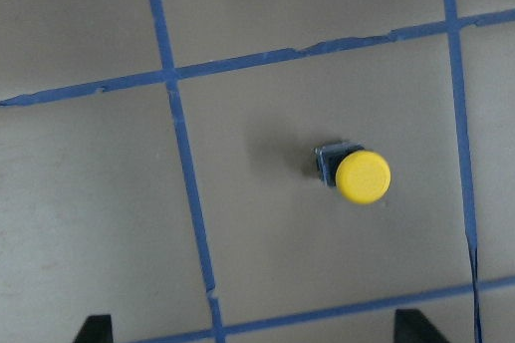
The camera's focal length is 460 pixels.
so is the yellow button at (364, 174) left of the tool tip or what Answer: no
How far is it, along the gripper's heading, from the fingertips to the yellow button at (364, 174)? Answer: Roughly 172mm.
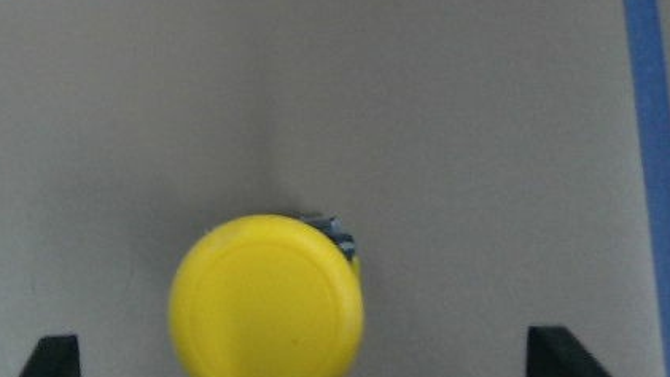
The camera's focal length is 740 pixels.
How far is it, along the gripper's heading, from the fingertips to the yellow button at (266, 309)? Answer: Roughly 11mm.
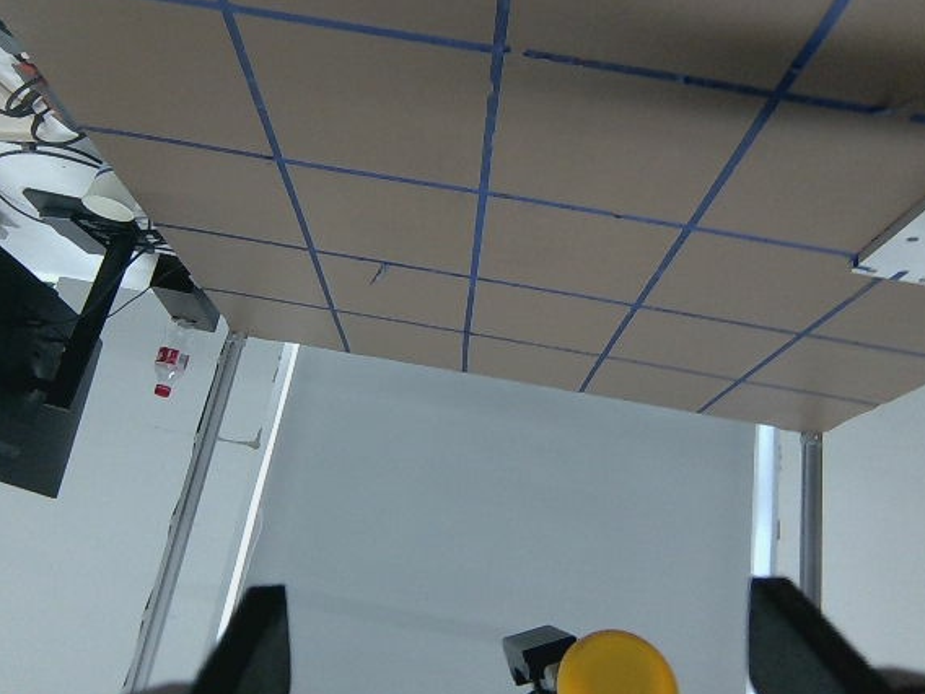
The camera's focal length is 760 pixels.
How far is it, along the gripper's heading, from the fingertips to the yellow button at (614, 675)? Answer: Roughly 178mm.
